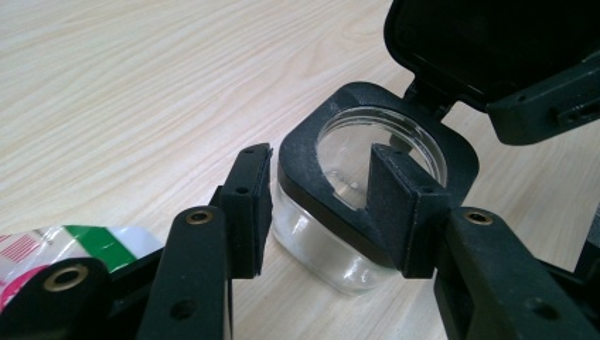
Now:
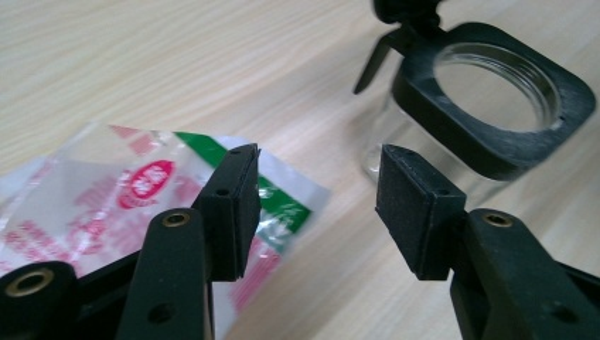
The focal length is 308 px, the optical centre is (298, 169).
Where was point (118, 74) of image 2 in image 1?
[20, 137]
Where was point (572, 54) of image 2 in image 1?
hidden
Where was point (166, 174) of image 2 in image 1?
hidden
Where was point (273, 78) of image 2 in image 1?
[200, 132]
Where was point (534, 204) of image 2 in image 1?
hidden
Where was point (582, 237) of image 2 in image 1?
hidden
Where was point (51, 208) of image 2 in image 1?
out of view
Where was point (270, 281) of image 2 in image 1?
out of view
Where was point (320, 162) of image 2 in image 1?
hidden
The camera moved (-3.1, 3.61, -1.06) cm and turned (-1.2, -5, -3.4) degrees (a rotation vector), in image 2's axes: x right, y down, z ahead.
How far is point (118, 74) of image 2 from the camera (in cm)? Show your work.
Same point in image 1: (20, 137)
Lens distortion: small
With the camera's turn undone = (20, 137) rotated by (1.2, 5, 3.4) degrees = (67, 118)
Disparity in x = 67 - 118 = -51 px
Pixels from centre = 67 - 298 = -231 px
Depth = (focal length * move right - pixels from centre * move ahead) / disparity = (308 * (-3.1) - (-231) * (-1.06)) / (-51) = (-954.8 - 244.86) / (-51) = -1199.66 / (-51) = 23.5 cm
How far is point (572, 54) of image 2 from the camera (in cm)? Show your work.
Same point in image 1: hidden, so can't triangulate
Depth by eye ≈ 29.2 cm
